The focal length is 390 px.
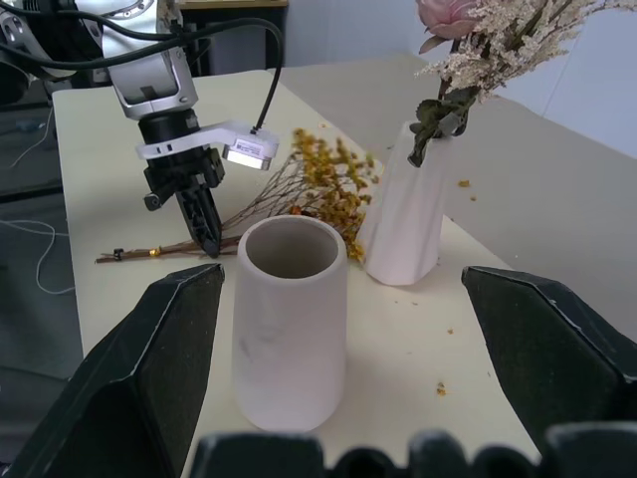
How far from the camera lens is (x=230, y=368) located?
29.4 centimetres

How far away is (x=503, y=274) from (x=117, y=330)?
0.079 m

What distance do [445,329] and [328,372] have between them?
15.0 cm

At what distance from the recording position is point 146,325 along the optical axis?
0.067 metres

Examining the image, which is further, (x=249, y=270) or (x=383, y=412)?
(x=383, y=412)

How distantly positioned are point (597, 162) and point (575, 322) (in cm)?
69.4

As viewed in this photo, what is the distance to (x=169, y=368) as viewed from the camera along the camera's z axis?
2.67 inches

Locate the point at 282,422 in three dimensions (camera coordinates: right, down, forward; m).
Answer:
(-0.020, 0.117, 0.249)

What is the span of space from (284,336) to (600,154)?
0.676 meters

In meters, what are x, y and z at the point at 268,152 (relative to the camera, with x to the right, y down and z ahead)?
(-0.038, -0.070, 0.336)

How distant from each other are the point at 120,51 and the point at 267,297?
0.231 meters

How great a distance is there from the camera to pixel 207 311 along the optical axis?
92 millimetres

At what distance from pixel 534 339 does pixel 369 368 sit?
0.804 feet

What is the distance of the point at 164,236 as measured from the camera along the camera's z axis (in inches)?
16.19

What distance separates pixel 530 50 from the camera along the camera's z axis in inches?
8.63

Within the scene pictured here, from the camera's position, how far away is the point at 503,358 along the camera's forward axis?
8.6 cm

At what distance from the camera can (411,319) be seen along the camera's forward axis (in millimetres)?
348

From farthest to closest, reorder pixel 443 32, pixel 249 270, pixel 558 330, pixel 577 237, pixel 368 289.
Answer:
1. pixel 577 237
2. pixel 368 289
3. pixel 443 32
4. pixel 249 270
5. pixel 558 330

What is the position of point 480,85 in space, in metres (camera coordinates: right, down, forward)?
(0.101, -0.091, 0.242)

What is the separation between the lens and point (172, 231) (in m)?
0.417

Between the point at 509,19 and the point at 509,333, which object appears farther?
the point at 509,19

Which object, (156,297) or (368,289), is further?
(368,289)

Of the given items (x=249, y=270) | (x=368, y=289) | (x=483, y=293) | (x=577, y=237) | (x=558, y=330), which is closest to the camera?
(x=558, y=330)
